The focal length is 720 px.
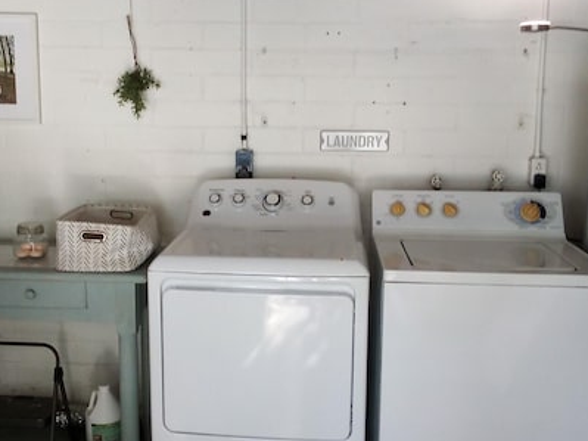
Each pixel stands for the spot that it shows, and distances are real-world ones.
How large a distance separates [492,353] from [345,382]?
1.46ft

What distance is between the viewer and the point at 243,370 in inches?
87.5

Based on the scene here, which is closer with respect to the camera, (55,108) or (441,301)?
(441,301)

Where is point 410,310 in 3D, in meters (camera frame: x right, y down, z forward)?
(0.35, 0.27, 2.18)

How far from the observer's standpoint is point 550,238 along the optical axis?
8.74 feet

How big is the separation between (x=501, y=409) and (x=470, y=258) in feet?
1.52

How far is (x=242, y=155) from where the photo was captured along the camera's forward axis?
2.83 meters

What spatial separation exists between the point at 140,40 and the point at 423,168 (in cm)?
122

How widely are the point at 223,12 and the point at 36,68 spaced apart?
0.78 meters

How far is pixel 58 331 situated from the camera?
9.89 feet

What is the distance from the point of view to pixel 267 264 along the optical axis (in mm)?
2171

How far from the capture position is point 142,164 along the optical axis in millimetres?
2905

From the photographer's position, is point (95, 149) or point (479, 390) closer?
point (479, 390)

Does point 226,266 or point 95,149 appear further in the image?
point 95,149

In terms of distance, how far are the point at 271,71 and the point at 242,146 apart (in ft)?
1.03

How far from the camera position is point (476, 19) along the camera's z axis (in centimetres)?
278

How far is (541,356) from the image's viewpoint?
2.19 meters

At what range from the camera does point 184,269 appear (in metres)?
2.19

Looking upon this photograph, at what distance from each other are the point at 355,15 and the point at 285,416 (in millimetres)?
1516

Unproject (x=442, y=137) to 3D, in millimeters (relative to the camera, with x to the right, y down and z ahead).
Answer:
(577, -321, 2855)

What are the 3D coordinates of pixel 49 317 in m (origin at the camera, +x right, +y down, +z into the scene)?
(-0.86, 0.34, 2.49)
